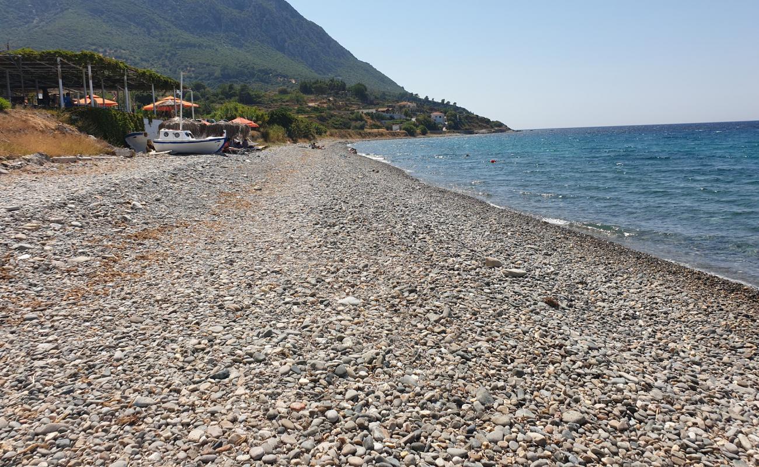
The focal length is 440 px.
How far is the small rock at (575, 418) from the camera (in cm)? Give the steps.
Opposite edges: (561, 415), (586, 418)
Actual size ≈ 26.3 cm
Size in the image = √((586 - 561)² + (418 - 415)²) = 25 px
Distance from the camera = focal length × actual size / size in the image = 440 × 26.3 / 25 = 462.9 cm
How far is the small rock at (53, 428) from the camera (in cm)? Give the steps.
Opposite edges: (34, 432), (67, 426)
Actual size ≈ 29.2 cm
Size in the image = √((67 - 34)² + (432 - 426)²) = 34 px
Distance from the camera = focal length × actual size / size in the image = 440 × 29.2 / 34 = 377.9 cm
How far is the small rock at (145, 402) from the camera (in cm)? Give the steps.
Opposite edges: (133, 401), (156, 403)
Actual size ≈ 22.4 cm
Size in the image = √((156 - 133)² + (403 - 401)²) = 23 px
Distance from the camera = focal length × actual size / size in the image = 440 × 22.4 / 23 = 428.5 cm
